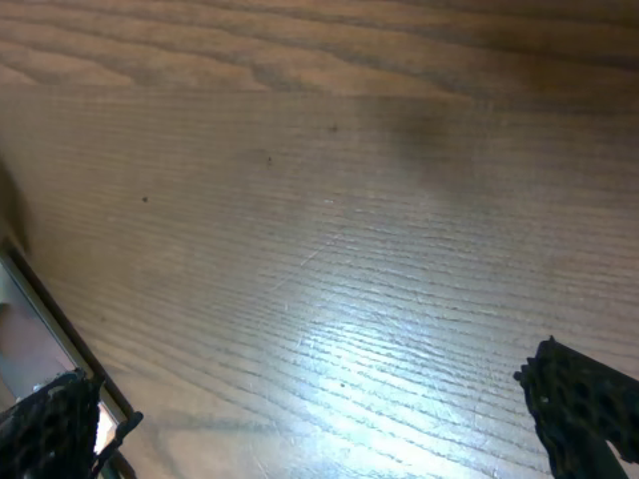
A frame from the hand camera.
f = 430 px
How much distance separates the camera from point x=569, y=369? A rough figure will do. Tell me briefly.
The z-distance from the camera to point x=569, y=369 is 8 cm.
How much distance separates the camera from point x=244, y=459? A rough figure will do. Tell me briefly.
The z-distance from the camera to point x=244, y=459 is 25 cm.
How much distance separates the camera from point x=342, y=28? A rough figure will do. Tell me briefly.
The z-distance from the camera to point x=342, y=28 is 20 cm.
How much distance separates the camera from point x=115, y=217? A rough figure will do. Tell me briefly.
The z-distance from the camera to point x=115, y=217 is 26 cm.
